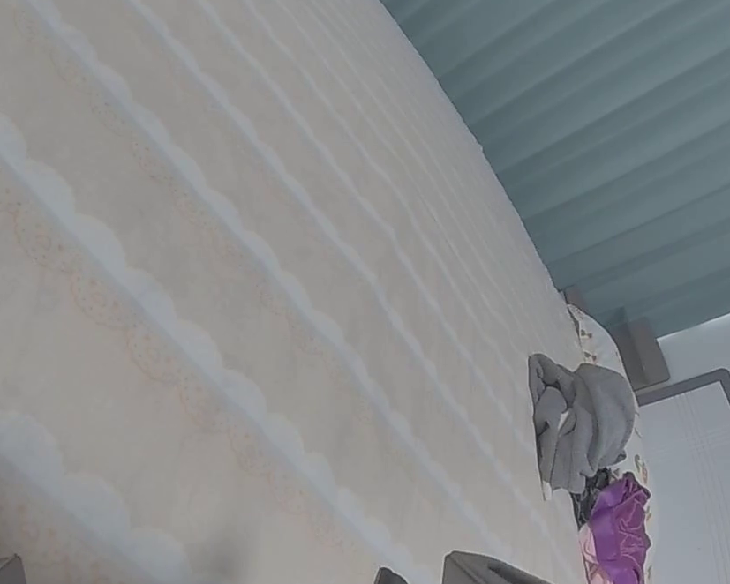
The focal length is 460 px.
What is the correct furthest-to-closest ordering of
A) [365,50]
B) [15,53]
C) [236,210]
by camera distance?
1. [365,50]
2. [236,210]
3. [15,53]

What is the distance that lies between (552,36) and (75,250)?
5.123 feet

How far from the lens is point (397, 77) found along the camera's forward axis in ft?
2.406

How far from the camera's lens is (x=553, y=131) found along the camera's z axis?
4.851 ft

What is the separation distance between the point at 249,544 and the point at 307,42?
0.455 m

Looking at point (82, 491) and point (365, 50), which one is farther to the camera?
point (365, 50)

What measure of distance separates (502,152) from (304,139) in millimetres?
1362

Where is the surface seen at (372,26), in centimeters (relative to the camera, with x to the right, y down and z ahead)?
(3.3, -48.2, 79.6)

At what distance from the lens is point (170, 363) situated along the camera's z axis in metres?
0.160

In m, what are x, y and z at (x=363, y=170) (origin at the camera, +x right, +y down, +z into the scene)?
(0.001, -0.106, 0.403)

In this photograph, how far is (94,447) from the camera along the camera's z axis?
12.1 cm

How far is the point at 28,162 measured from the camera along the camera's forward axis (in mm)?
138

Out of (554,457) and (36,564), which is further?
(554,457)

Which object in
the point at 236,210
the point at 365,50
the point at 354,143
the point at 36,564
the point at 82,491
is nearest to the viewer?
the point at 36,564

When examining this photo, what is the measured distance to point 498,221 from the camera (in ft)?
3.012

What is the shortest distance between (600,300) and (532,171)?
612 millimetres

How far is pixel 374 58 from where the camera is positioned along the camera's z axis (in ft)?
2.173

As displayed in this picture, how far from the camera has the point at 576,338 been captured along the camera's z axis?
4.527 ft

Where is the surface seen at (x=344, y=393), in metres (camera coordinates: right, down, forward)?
(-0.010, 0.055, 0.249)

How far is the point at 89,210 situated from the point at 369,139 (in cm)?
34.1

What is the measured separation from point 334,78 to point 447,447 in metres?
0.363

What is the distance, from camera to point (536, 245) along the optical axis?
1713 mm

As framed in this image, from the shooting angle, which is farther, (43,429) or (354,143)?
(354,143)
